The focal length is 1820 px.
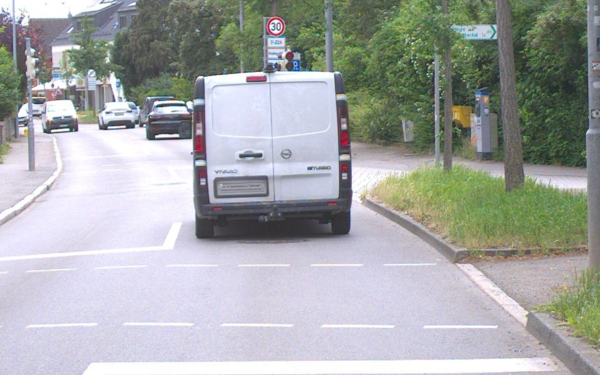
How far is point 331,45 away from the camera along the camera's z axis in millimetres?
74066

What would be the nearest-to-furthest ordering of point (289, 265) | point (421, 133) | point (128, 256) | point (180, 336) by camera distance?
point (180, 336)
point (289, 265)
point (128, 256)
point (421, 133)

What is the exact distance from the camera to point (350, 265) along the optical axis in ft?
57.0

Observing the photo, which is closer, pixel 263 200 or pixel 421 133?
pixel 263 200

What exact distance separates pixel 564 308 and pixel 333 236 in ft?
26.5

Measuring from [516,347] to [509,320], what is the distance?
1389 millimetres

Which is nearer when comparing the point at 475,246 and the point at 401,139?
the point at 475,246

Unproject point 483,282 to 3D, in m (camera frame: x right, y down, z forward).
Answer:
(1.58, 0.82, 15.75)

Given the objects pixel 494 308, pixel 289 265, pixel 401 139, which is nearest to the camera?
pixel 494 308

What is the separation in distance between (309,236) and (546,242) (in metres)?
4.66

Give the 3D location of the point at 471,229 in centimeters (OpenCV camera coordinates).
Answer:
(173, 42, 1837)

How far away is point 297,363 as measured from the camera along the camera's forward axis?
11.0 meters

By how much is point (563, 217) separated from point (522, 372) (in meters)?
7.72

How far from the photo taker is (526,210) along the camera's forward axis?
1824cm

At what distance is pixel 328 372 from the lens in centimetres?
1050

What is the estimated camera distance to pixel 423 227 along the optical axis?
22.0 metres

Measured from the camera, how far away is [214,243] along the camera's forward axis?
2078cm

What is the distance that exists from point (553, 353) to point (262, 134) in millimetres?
9565

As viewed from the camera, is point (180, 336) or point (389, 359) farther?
point (180, 336)

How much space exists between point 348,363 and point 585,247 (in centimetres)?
700

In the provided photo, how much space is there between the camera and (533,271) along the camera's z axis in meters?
16.4

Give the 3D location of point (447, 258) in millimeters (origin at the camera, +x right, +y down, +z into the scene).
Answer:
(1441, 691, 17852)

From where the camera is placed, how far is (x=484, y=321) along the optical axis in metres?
12.9
